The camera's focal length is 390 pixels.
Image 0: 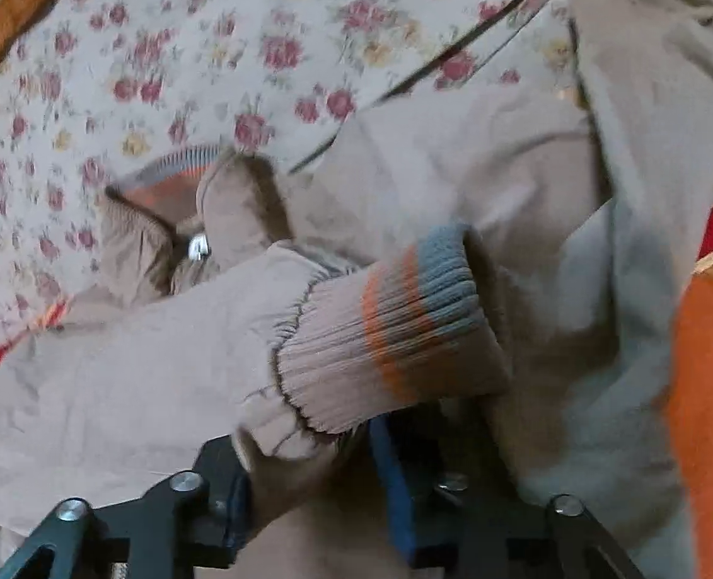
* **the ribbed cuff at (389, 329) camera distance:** 79 mm.
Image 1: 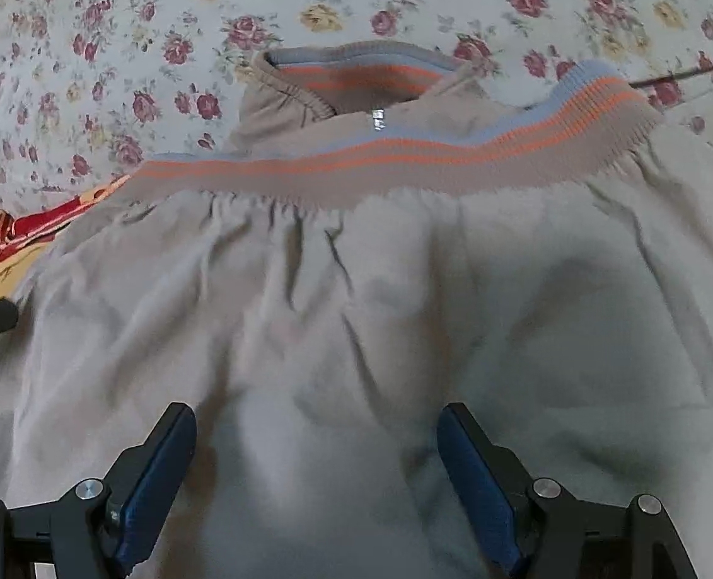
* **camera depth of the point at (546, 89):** 207 mm.
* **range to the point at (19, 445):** 103 mm.
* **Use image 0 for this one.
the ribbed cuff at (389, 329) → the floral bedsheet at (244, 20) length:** 269 mm.
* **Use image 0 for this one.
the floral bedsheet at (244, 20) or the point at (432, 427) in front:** The point at (432, 427).
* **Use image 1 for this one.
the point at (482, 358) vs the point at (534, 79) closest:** The point at (482, 358).
